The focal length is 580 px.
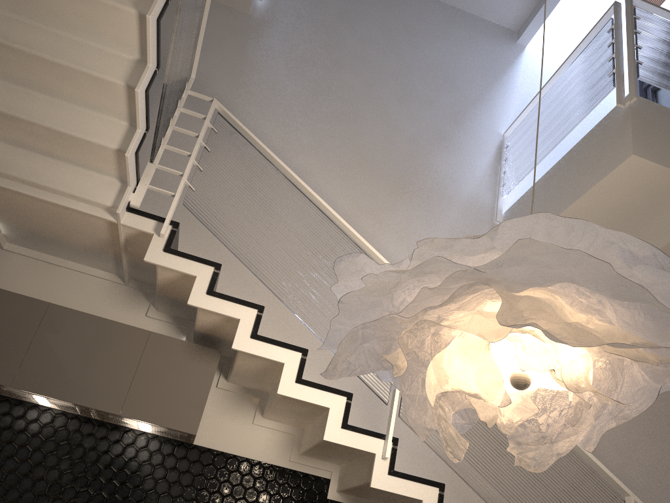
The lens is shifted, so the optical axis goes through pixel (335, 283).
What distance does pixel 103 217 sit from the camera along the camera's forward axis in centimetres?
317

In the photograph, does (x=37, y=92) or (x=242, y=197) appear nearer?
(x=37, y=92)

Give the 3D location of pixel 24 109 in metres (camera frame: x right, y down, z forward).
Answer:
(-1.56, -0.87, 2.90)

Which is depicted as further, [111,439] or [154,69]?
[111,439]

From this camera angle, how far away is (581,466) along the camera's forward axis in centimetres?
329

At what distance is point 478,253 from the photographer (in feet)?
4.17

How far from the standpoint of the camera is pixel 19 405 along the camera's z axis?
3.48 metres

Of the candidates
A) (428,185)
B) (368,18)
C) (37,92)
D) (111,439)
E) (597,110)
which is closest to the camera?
(37,92)

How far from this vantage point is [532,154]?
4.76m

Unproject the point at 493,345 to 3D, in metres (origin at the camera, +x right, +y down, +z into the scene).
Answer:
(0.42, 0.16, 1.52)

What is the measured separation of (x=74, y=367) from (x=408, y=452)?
224 cm

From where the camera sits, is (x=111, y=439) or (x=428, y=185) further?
(x=428, y=185)

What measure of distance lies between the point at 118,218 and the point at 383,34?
3636mm

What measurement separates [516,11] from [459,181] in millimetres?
2232

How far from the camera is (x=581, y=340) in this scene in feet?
3.97

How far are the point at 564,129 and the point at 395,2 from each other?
2.53m

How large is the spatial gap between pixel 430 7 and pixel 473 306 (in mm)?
5387

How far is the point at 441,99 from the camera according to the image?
5503 millimetres

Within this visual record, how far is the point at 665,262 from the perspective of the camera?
1121 mm

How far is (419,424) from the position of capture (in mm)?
1688

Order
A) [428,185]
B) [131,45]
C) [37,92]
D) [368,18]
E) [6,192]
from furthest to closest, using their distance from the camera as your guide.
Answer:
[368,18]
[428,185]
[6,192]
[37,92]
[131,45]

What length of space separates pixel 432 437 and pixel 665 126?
2.50m

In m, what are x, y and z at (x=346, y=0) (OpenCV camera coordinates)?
(0.11, -2.78, 5.69)
